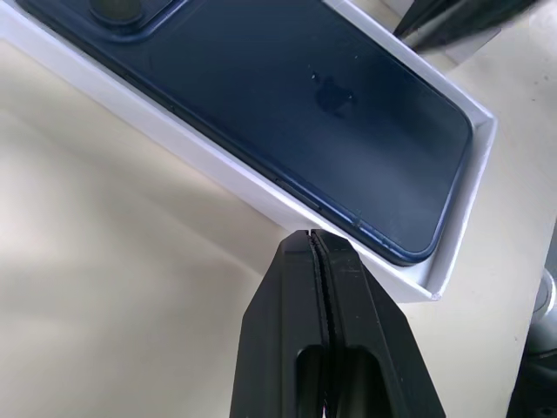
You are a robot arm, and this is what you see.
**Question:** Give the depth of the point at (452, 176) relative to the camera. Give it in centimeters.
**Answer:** approximately 12.5 centimeters

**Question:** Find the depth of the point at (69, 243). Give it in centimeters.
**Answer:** approximately 10.1 centimeters

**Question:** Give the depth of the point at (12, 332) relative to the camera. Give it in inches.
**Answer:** approximately 3.6 inches

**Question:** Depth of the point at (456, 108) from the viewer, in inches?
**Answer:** approximately 5.5 inches

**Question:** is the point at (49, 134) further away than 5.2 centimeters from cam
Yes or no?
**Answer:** yes

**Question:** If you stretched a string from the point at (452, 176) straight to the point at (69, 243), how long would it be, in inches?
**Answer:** approximately 5.1 inches

